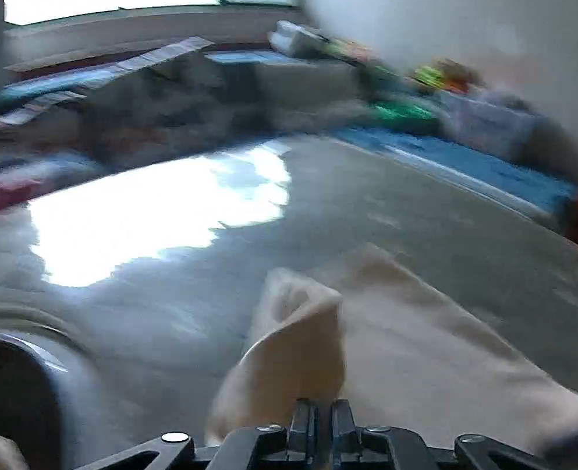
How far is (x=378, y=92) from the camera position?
2472 millimetres

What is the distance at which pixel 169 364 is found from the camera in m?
0.232

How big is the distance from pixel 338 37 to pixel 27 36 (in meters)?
2.044

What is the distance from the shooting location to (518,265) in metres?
0.355

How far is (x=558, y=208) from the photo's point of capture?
1.353m

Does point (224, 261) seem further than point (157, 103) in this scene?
No

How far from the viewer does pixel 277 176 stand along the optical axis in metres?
0.528

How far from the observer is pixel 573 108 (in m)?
1.700

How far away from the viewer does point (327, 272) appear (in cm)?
33.0

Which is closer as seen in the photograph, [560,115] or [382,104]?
[560,115]

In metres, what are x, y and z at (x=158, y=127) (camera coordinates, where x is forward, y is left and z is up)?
(1.748, 0.556, 0.468)

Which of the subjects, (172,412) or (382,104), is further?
(382,104)

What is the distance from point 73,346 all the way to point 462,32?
2.459m

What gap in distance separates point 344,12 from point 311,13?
1.167 ft

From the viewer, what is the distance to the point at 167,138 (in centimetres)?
176.9

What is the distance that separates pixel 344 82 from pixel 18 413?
2.301 m

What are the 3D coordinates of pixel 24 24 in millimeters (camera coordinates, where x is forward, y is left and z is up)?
(1965, 1546, 1299)

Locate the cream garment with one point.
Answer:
[297,349]
